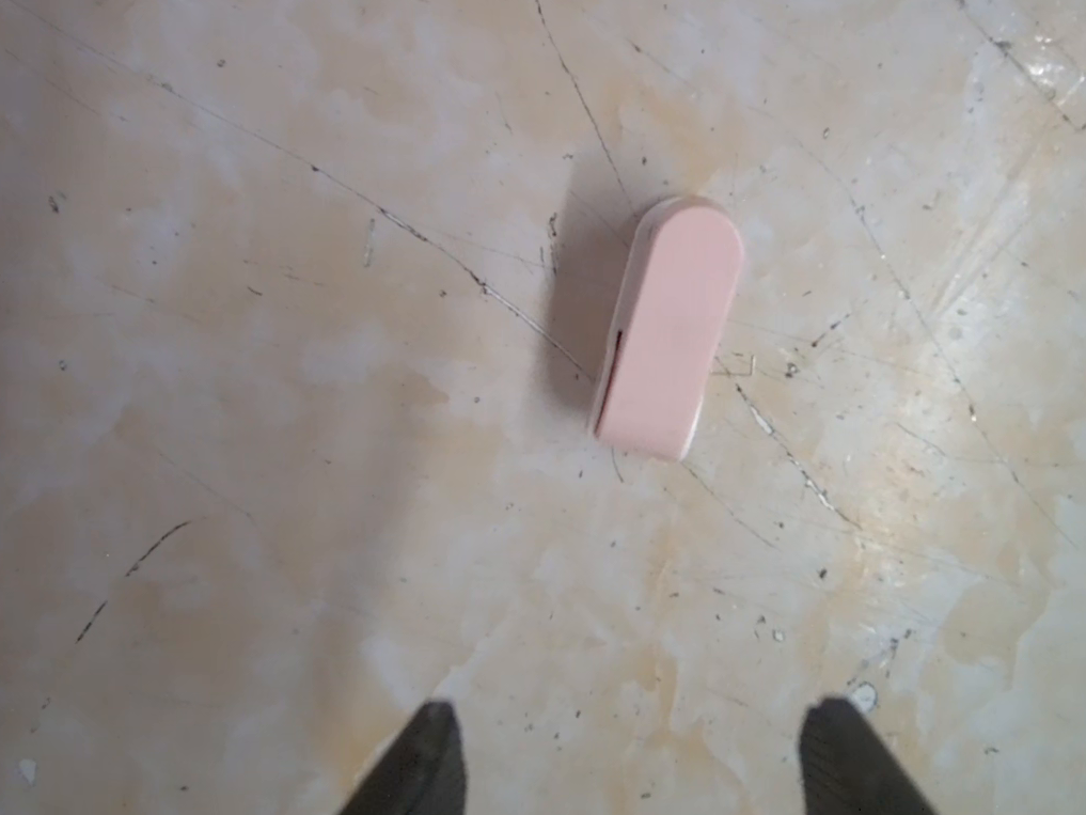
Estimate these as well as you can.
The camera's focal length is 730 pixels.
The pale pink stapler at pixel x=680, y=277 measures 26 millimeters across.
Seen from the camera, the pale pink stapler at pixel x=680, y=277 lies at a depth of 170 millimeters.
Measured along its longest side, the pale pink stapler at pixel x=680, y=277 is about 61 millimeters.
